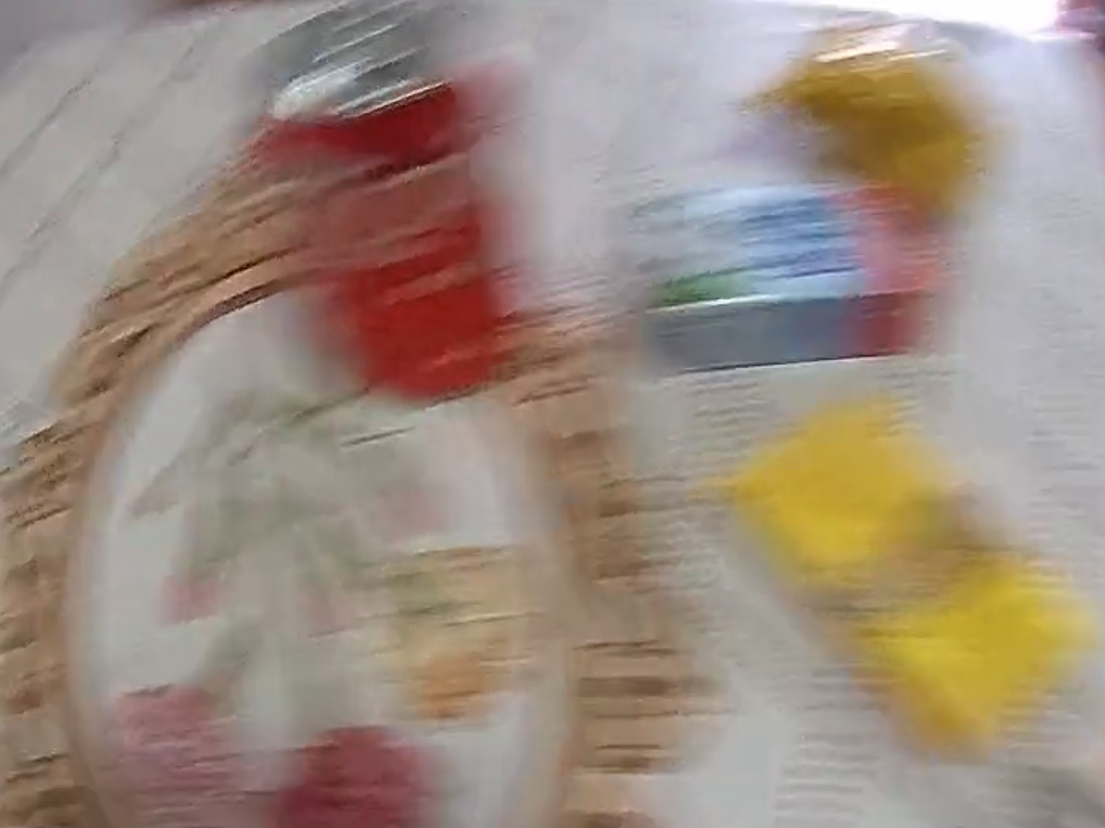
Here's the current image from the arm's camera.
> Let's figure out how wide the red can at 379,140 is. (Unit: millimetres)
44
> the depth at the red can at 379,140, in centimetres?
20.3
